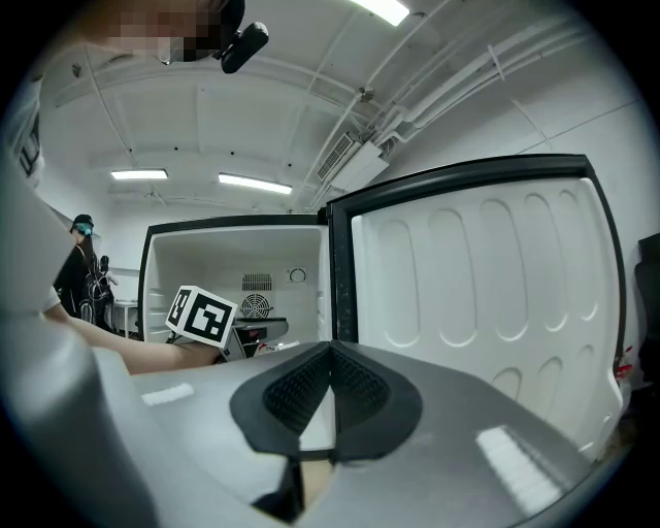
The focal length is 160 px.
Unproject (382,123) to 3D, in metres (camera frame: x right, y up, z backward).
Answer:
(0.672, 1.824, -1.573)

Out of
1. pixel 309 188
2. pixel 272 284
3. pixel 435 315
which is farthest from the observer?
pixel 309 188

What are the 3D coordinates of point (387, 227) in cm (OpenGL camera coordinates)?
(6.9, 4.3, -18.1)

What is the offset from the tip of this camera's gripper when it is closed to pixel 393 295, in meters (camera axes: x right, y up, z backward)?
(0.079, 0.016, -0.062)

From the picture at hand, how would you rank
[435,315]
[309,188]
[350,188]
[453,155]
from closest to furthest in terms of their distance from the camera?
[435,315], [453,155], [350,188], [309,188]

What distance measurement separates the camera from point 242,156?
2.26 m

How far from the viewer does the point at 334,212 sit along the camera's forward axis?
21.7cm

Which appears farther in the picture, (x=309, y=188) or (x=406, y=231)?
(x=309, y=188)

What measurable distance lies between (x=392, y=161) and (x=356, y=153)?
0.80m

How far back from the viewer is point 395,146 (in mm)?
1968

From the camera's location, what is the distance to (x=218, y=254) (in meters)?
0.34

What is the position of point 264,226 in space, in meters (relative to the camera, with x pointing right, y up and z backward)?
(-0.112, 0.063, -0.250)

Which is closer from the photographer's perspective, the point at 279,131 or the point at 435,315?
the point at 435,315

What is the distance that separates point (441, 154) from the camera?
1.49m

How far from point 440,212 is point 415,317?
0.12 metres

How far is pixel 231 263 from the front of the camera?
0.41 meters

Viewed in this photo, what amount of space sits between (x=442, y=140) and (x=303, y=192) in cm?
277.7

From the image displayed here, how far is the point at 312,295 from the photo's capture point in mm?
440

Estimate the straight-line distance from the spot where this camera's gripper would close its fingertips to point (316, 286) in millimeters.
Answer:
340

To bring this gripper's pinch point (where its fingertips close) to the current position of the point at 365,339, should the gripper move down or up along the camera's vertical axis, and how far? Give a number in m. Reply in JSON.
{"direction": "down", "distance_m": 0.036}

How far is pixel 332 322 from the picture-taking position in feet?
0.74

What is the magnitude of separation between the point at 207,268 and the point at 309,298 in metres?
0.33

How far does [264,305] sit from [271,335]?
0.585 feet

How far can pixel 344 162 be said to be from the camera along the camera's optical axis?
82.13 inches

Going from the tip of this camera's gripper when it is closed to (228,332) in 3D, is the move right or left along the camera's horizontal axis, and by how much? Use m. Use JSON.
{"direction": "left", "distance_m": 0.133}

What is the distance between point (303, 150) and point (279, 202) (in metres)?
1.58

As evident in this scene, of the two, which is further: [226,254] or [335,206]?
[226,254]
